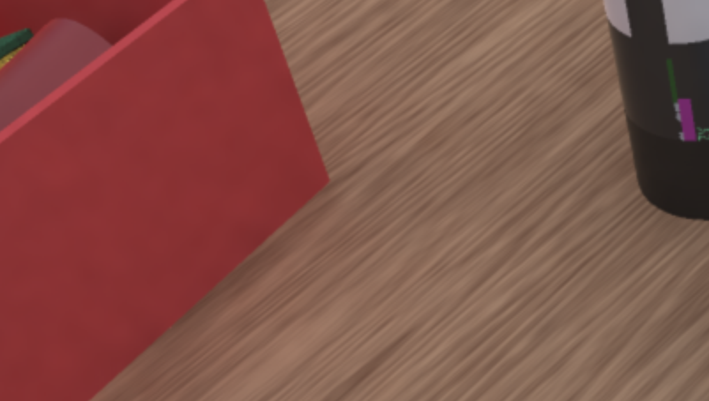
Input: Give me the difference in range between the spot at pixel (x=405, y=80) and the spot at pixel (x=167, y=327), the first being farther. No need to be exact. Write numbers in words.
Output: Ninety millimetres.
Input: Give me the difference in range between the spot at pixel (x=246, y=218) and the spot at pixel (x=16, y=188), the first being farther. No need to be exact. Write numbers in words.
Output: Eighty-nine millimetres.
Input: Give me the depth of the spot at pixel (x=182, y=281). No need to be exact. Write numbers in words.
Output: Five hundred fifty-six millimetres.
